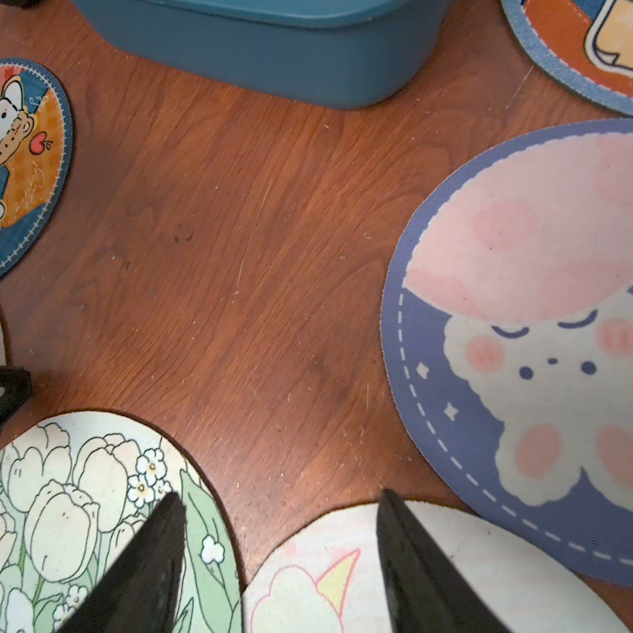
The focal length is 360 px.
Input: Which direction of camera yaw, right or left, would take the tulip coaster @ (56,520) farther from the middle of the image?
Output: Right.
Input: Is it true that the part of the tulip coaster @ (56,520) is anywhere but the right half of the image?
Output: Yes.
